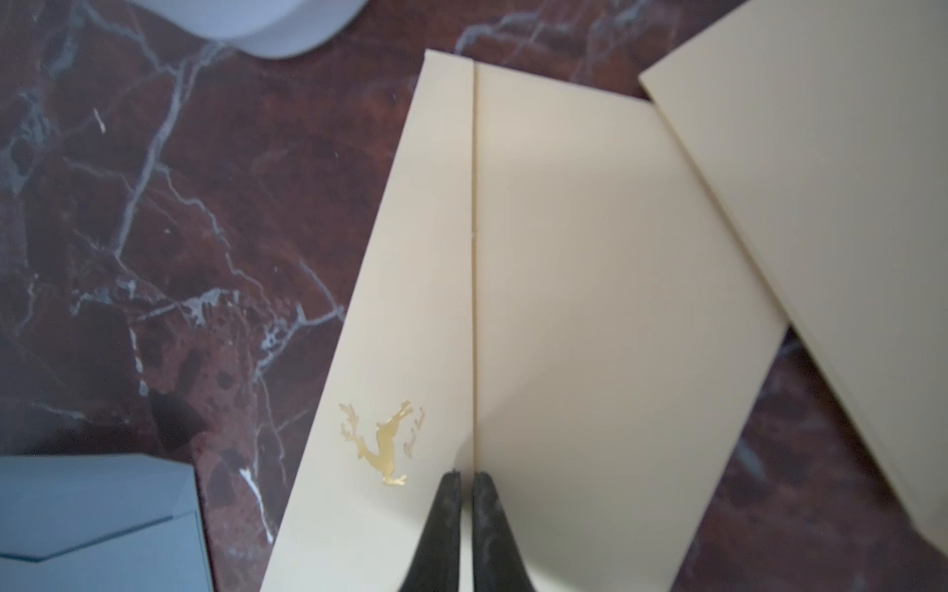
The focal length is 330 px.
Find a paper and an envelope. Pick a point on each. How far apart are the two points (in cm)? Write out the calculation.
Paper: at (801, 99), depth ≈ 7.5 cm
Envelope: at (564, 329), depth ≈ 8.9 cm
Difference across the image ≈ 7.0 cm
Depth difference = 8.9 − 7.5 = 1.4 cm
Total distance = √(difference across the image² + depth difference²) = √(7.0² + 1.4²) = 7.1 cm
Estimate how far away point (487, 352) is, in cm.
9.5
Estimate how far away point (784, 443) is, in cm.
7.8
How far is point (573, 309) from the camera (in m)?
0.089
